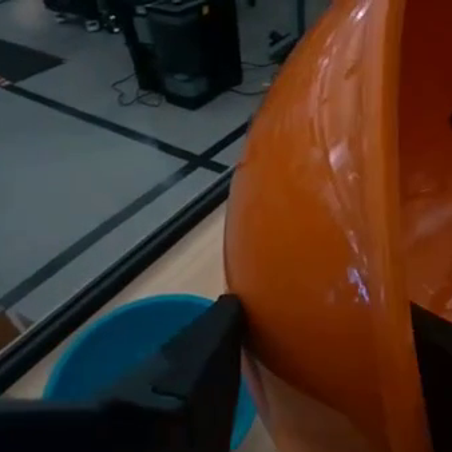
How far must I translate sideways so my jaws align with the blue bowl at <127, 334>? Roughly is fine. left by 14 centimeters
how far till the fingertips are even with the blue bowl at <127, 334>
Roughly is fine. 20 centimeters
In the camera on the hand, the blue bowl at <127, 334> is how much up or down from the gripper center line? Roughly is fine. down by 13 centimeters
